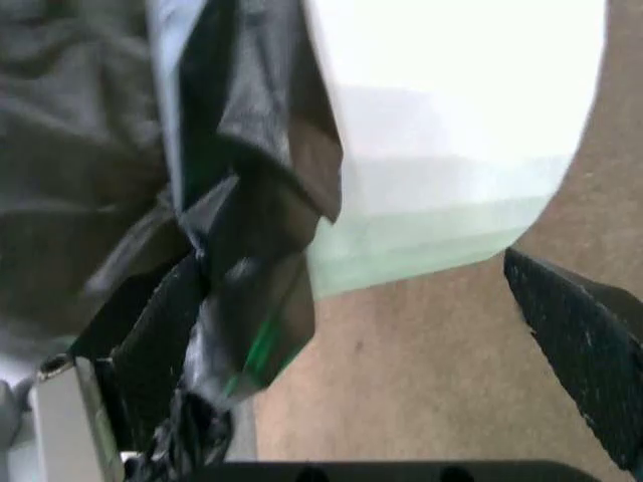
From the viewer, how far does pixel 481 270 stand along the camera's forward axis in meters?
0.471

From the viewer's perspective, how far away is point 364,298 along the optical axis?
0.621m
